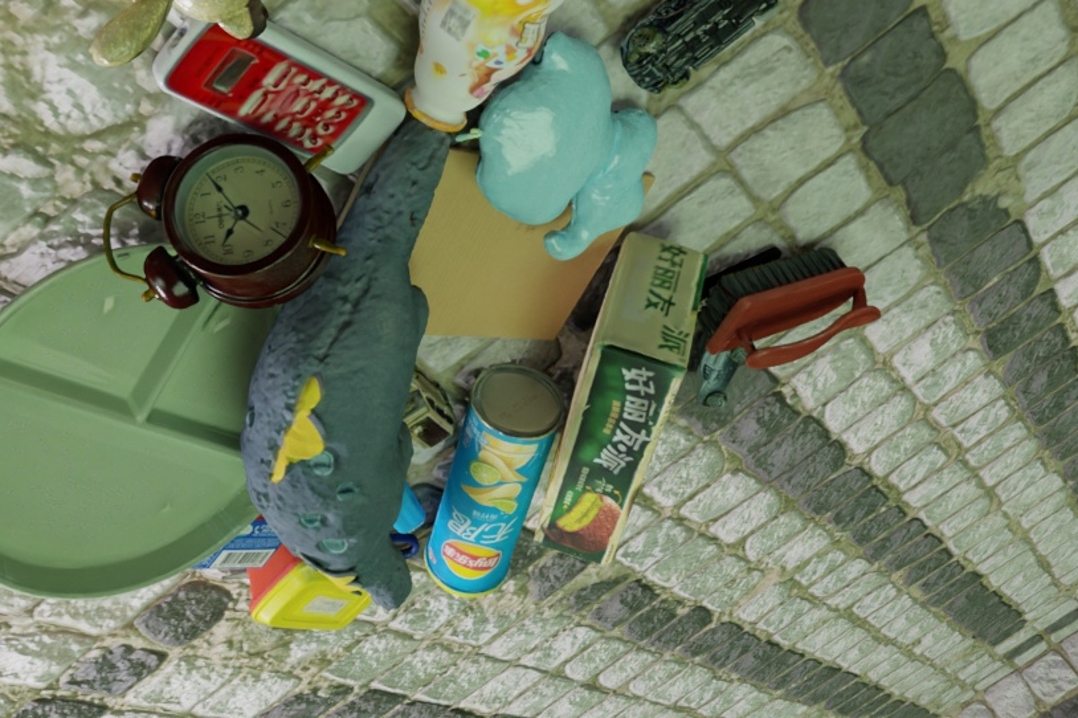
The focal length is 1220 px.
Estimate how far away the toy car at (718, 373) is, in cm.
96.5
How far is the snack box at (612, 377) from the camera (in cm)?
86.7
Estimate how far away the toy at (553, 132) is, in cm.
70.8
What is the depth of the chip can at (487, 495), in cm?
93.2
